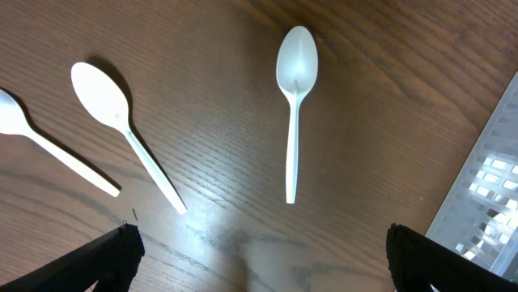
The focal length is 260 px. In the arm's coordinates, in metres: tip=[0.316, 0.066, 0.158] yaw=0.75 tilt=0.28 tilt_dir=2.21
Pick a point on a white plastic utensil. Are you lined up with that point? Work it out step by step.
White plastic utensil: pixel (14, 126)
Where the gripper would land: (254, 150)
Error right in the image ≈ -0.231 m
Error up in the image ≈ 0.022 m
Image right, in the arm's axes = (cos(yaw), sin(yaw)) = (cos(0.75), sin(0.75)) = (0.732, 0.682)
Image up, in the arm's axes = (-sin(yaw), cos(yaw)) = (-0.682, 0.732)
Move = error right · image right + error up · image up = -0.231 · (0.732, 0.682) + 0.022 · (-0.682, 0.732) = (-0.184, -0.141) m
Target = tip + move = (0.316, 0.066) + (-0.184, -0.141) = (0.132, -0.075) m
Distance to move = √((-0.184)² + (-0.141)²) = 0.232 m
Lined up (within 0.02 m)? 0.232 ≥ 0.02, so no
